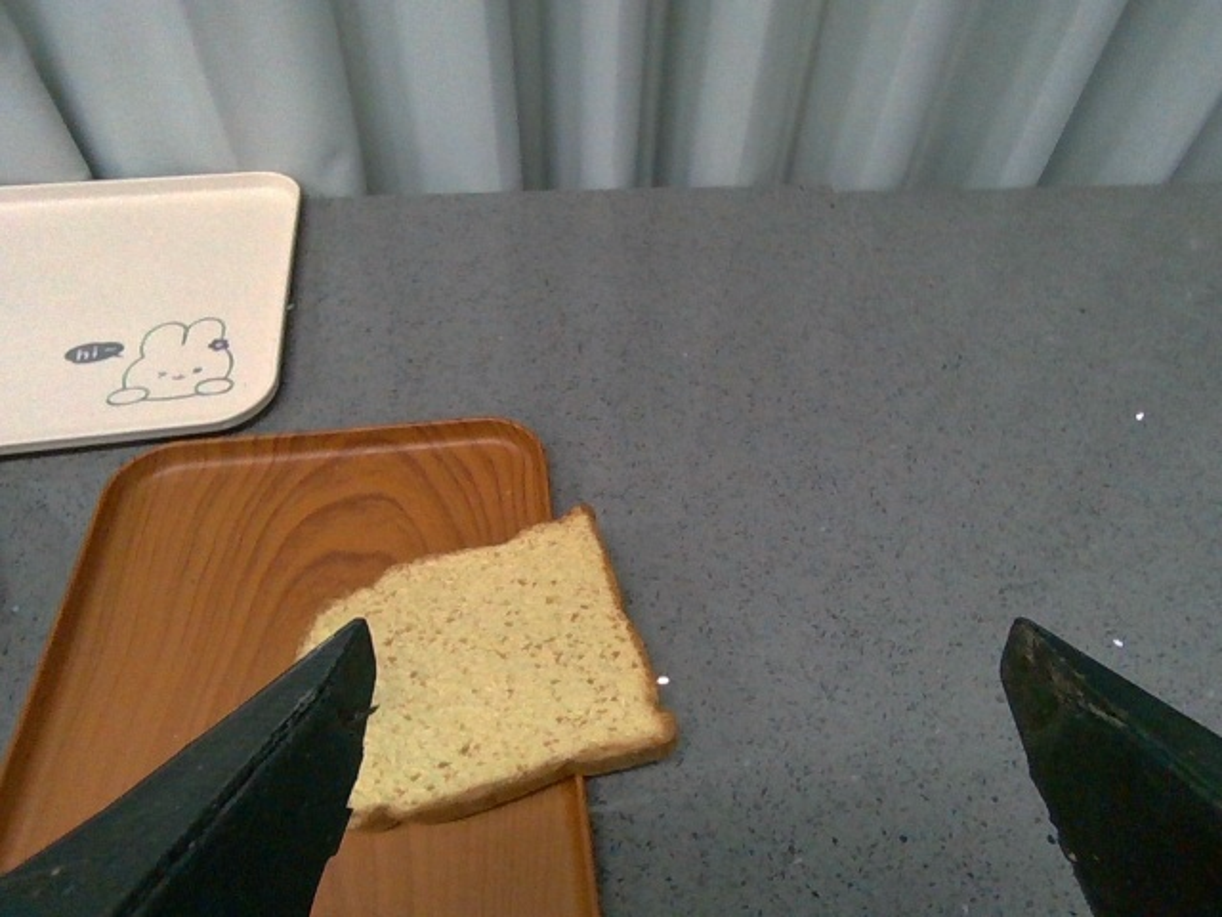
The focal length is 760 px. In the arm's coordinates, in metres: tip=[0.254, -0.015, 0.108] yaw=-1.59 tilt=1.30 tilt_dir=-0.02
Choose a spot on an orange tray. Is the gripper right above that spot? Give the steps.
Orange tray: at (222, 543)
Where the gripper would land: below the image
Gap right in the image ≈ -0.190 m
Gap up in the image ≈ 0.174 m
Image right, in the arm's axes = (cos(yaw), sin(yaw)) = (cos(-1.59), sin(-1.59)) = (-0.019, -1.000)
Image up, in the arm's axes = (-sin(yaw), cos(yaw)) = (1.000, -0.019)
Move = gap right × image right + gap up × image up = -0.190 × (-0.019, -1.000) + 0.174 × (1.000, -0.019) = (0.178, 0.187) m
Goal = tip + move = (0.254, -0.015) + (0.178, 0.187) = (0.432, 0.172) m
Distance to move = √(0.178² + 0.187²) = 0.258 m
Lined up (within 0.02 m)? 0.258 ≥ 0.02, so no
